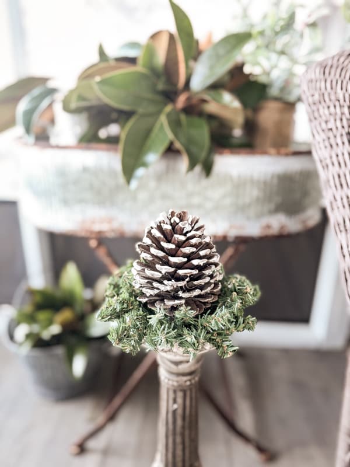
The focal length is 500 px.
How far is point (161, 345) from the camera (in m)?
0.563
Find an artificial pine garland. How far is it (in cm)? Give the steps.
Pixel: (182, 316)
Endpoints: (107, 289), (255, 302)
Span in pixels = sqrt((255 - 107)^2 + (302 - 289)^2) = 149 px
Physical span ≈ 17.5 cm
Depth = focal length * physical span / span in pixels = 500 * 17.5 / 149 = 58.7 cm
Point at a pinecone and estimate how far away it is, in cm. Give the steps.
Pixel: (177, 264)
Endpoints: (170, 211), (182, 304)
Span in pixels = sqrt((182 - 170)^2 + (304 - 211)^2) = 94 px
Physical span ≈ 11.1 cm
Depth = focal length * physical span / span in pixels = 500 * 11.1 / 94 = 59.0 cm
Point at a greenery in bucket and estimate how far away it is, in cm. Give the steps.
Pixel: (62, 317)
Endpoints: (27, 351), (101, 276)
Span in pixels = sqrt((101 - 27)^2 + (351 - 276)^2) = 105 px
Physical span ≈ 25.2 cm
Depth = focal length * physical span / span in pixels = 500 * 25.2 / 105 = 120.0 cm
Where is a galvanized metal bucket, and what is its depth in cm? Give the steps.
Pixel: (163, 188)
Endpoints: (20, 190), (319, 197)
Span in pixels = sqrt((319 - 20)^2 + (197 - 190)^2) = 299 px
Physical span ≈ 55.3 cm
Depth = focal length * physical span / span in pixels = 500 * 55.3 / 299 = 92.5 cm
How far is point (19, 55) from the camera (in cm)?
131.9
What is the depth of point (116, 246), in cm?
142.9
